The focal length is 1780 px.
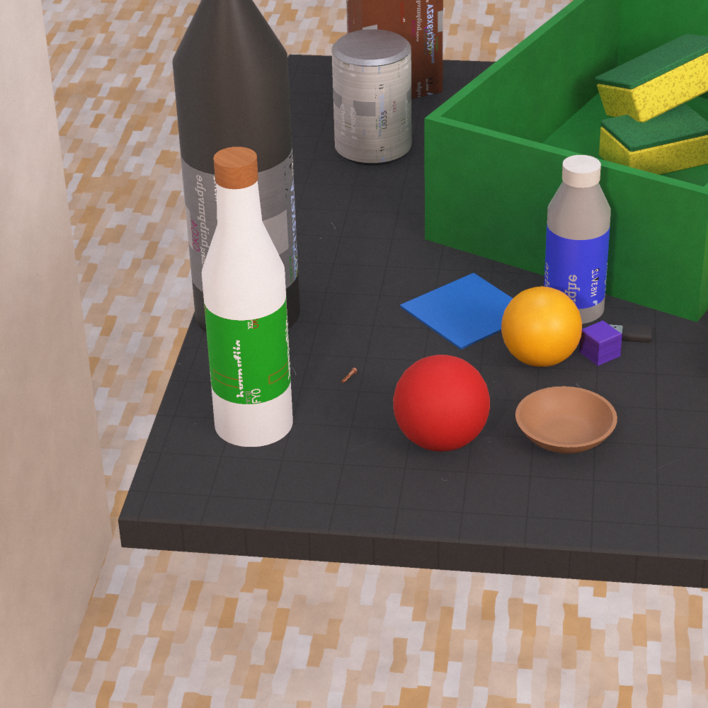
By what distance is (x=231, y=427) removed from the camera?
4.381ft

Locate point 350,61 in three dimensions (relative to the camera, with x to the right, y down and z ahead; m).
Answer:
(-0.003, -0.269, 1.634)

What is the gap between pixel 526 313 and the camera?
1380mm

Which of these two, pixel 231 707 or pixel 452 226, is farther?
pixel 231 707

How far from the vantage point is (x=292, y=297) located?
146.0 centimetres

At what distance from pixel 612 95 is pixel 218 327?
57.5 cm

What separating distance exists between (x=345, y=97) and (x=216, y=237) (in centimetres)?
43.5

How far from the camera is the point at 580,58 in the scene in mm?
1734

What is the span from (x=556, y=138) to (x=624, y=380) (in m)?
0.397

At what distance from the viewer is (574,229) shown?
1414 mm

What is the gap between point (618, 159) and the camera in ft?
5.427

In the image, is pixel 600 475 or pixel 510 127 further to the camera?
pixel 510 127

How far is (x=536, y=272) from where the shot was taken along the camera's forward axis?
1531mm

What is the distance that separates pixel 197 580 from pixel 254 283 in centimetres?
107.5

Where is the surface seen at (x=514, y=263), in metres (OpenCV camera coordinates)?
(0.139, -0.079, 1.538)

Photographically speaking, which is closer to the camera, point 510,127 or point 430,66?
point 510,127

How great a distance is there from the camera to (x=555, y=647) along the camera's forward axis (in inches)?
85.04
